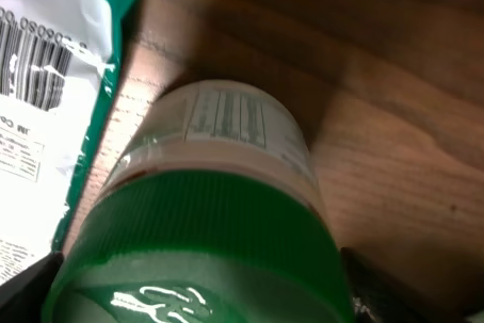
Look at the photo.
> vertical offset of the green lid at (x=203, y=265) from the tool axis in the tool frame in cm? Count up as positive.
+2.8
